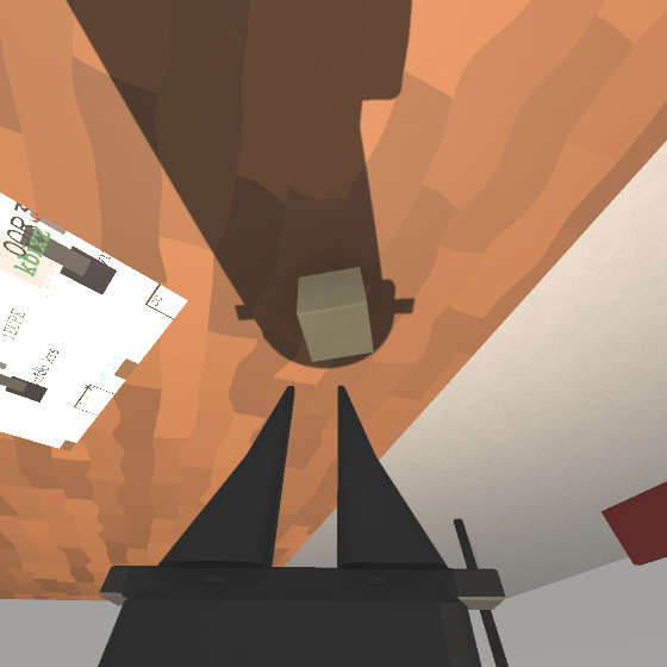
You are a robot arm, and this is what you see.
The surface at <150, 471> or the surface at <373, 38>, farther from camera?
the surface at <150, 471>
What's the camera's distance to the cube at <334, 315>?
15.6 cm
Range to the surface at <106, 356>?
21.2 cm
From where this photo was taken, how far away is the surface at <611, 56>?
12.4 cm
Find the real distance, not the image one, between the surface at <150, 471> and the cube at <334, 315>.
27.1 cm
